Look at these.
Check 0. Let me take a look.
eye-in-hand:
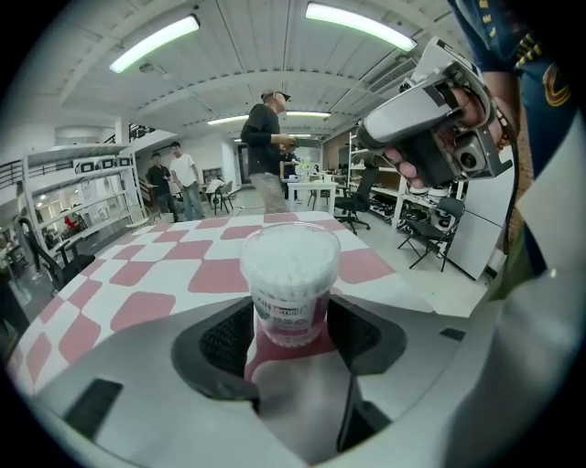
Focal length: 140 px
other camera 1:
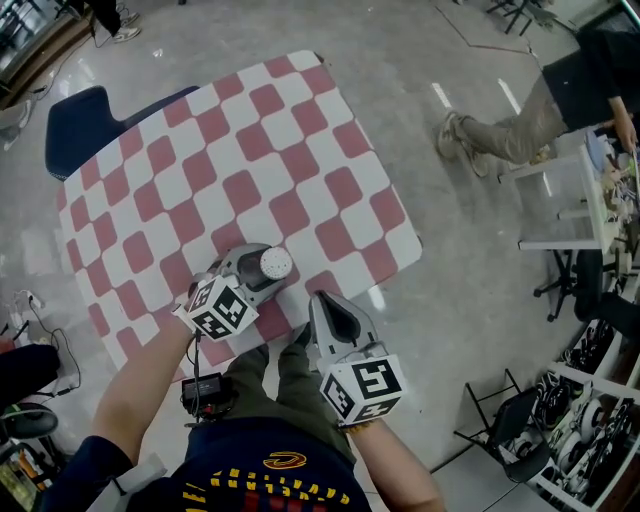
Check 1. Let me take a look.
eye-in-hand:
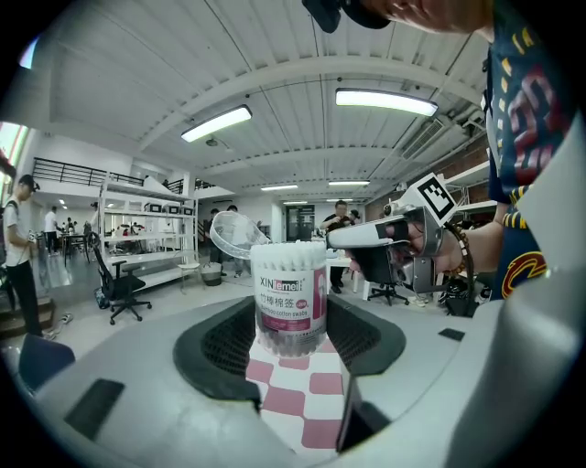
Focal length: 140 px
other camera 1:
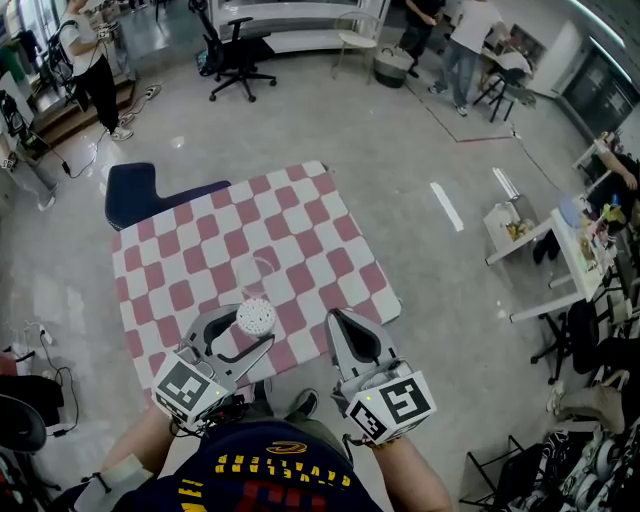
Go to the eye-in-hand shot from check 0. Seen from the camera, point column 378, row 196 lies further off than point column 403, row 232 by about 3.1 ft.
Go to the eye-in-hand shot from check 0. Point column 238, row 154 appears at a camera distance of 17.2 ft.
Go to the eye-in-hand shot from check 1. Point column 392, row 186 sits 13.6 ft from the camera.
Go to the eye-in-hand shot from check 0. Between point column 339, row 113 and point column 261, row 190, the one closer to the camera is point column 261, row 190.
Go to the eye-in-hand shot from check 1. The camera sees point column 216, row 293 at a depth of 7.1 ft.
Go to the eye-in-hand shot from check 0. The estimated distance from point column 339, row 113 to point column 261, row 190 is 15.1 ft.
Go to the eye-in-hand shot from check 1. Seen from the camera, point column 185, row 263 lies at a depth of 9.8 ft.
